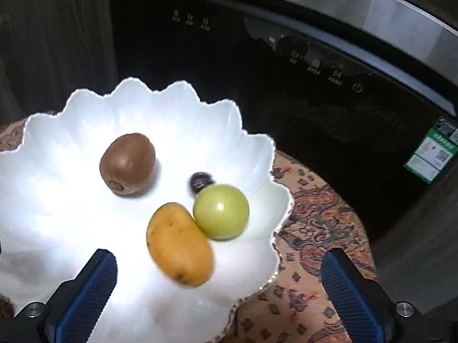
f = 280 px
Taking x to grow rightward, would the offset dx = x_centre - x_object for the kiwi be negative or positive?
positive

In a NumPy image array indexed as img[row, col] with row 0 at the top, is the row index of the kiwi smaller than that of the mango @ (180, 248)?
yes

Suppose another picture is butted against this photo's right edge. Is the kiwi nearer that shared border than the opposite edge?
no

